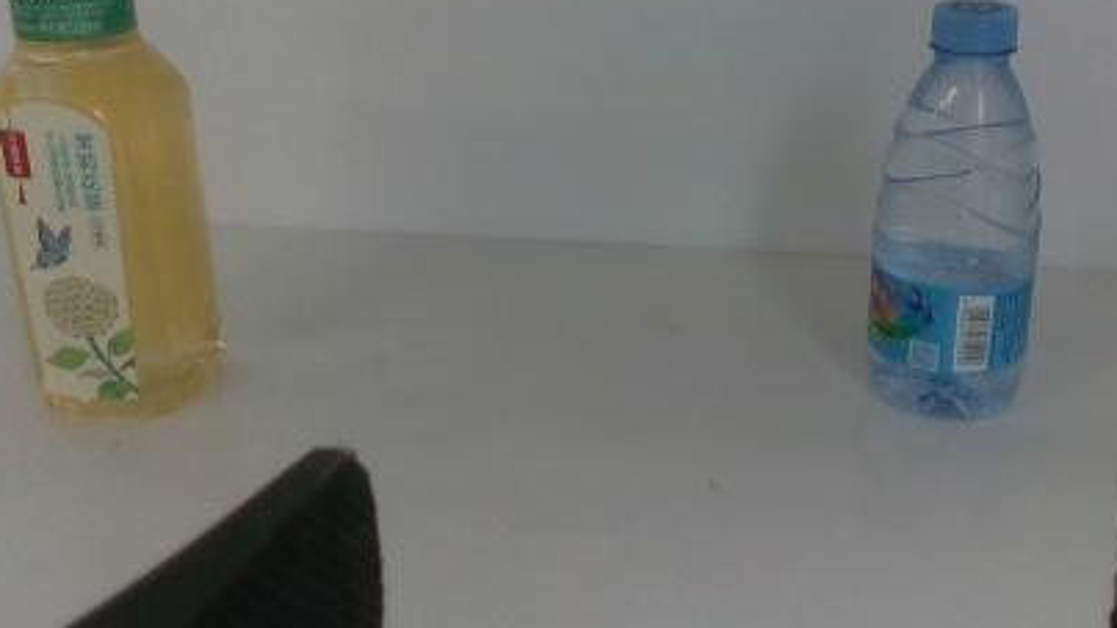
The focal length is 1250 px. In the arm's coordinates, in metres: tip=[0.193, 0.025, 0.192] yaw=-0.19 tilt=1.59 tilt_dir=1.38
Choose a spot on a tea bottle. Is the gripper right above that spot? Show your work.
Tea bottle: pixel (87, 156)
Where the gripper would land: below the image
Gap right in the image ≈ -0.219 m
Gap up in the image ≈ 0.323 m
Image right, in the arm's axes = (cos(yaw), sin(yaw)) = (cos(-0.19), sin(-0.19)) = (0.982, -0.189)
Image up, in the arm's axes = (-sin(yaw), cos(yaw)) = (0.189, 0.982)
Move = gap right × image right + gap up × image up = -0.219 × (0.982, -0.189) + 0.323 × (0.189, 0.982) = (-0.154, 0.359) m
New position = tip + move = (0.193, 0.025) + (-0.154, 0.359) = (0.039, 0.384) m
Length of the move = √((-0.154)² + 0.359²) = 0.391 m
Lined up (within 0.02 m)? 0.391 ≥ 0.02, so no
